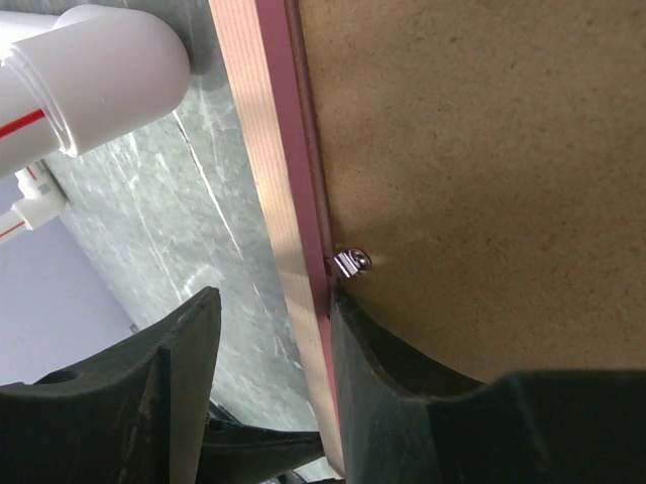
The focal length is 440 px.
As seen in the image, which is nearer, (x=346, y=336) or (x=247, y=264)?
(x=346, y=336)

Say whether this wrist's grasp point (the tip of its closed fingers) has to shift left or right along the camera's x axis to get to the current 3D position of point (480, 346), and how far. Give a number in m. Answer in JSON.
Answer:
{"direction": "right", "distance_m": 0.056}

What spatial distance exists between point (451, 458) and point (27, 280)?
0.724 metres

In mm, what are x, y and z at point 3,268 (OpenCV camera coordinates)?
(-455, 38, 588)

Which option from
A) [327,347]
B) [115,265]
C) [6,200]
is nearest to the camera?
[327,347]

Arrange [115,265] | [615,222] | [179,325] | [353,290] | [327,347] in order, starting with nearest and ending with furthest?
[615,222] → [179,325] → [353,290] → [327,347] → [115,265]

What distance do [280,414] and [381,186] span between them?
0.303m

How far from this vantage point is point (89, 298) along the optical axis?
685 millimetres

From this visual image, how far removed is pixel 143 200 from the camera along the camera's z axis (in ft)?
0.903

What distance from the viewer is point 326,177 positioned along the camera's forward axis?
0.119m

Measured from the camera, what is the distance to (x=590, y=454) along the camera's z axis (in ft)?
0.101

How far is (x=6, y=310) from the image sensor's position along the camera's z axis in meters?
0.602

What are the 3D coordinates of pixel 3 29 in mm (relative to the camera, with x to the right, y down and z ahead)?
(-157, -104, 202)

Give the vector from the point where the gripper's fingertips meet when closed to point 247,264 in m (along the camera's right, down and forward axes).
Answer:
(-0.021, -0.007, 0.069)

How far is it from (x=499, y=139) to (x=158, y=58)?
10.2 centimetres

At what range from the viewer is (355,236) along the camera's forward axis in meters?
0.125

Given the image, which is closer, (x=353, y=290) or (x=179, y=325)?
(x=179, y=325)

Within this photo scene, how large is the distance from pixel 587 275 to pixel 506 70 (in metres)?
0.039

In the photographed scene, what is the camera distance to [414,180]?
9.7 centimetres

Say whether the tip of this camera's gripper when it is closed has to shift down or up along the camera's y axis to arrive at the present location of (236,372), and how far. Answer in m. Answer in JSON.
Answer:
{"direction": "down", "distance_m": 0.096}

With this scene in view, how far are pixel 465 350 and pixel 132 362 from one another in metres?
0.083

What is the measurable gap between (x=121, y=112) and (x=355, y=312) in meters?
0.088

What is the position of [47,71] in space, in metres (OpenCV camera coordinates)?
(-0.072, -0.045, 0.108)

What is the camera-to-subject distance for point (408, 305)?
4.91 inches

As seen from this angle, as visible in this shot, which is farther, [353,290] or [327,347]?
[327,347]

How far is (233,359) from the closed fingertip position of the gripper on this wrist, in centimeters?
23.3

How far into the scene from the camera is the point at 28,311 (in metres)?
0.625
